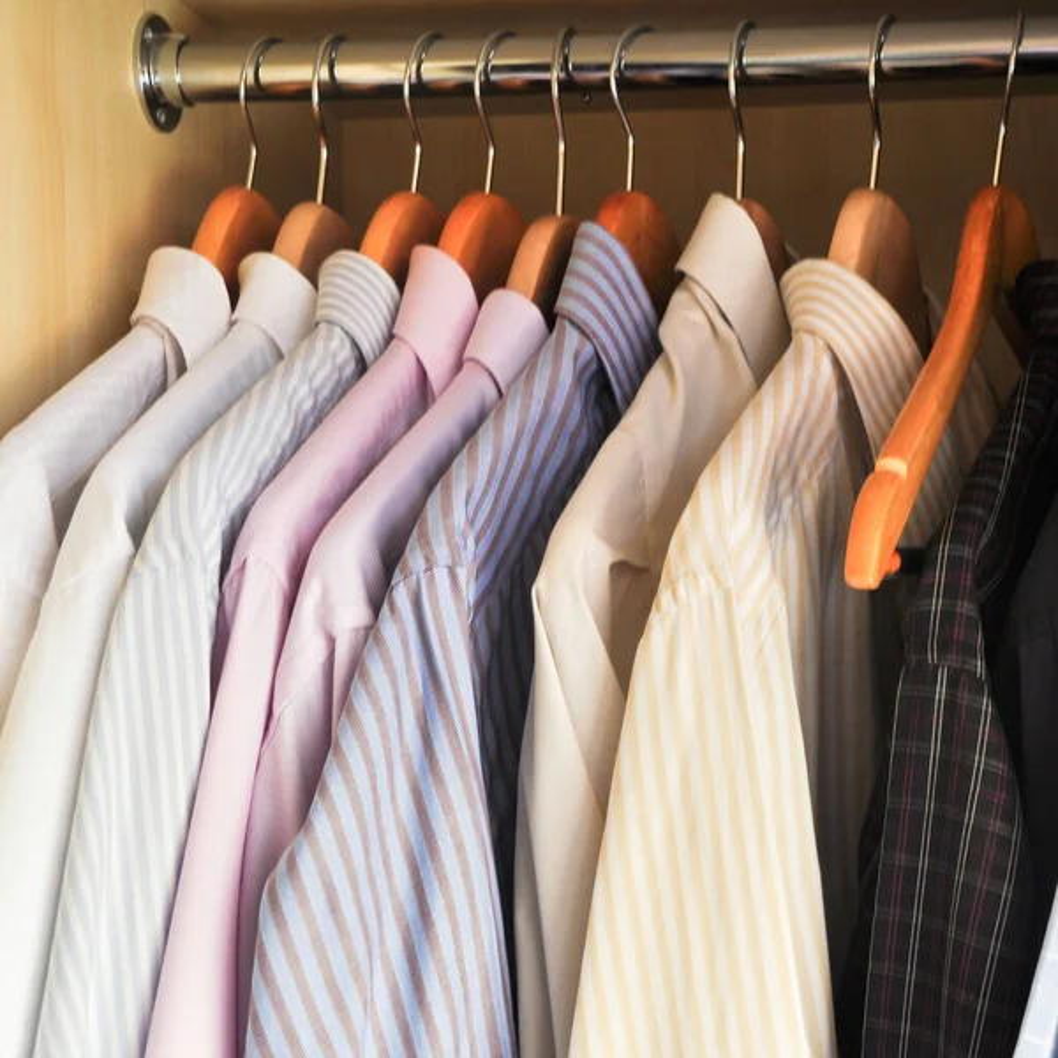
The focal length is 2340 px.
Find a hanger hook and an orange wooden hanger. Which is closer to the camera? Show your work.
Hanger hook: pixel (558, 108), depth ≈ 128.0 cm
Orange wooden hanger: pixel (946, 369), depth ≈ 109.7 cm
Compare the depths: 109.7 < 128.0
Closer: orange wooden hanger
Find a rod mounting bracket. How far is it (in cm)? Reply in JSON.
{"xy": [149, 73], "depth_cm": 138.4}
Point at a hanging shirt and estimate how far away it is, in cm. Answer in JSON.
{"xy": [365, 586], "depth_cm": 111.7}
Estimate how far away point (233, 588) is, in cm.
113.5
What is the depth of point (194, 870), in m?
1.088
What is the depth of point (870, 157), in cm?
151.3
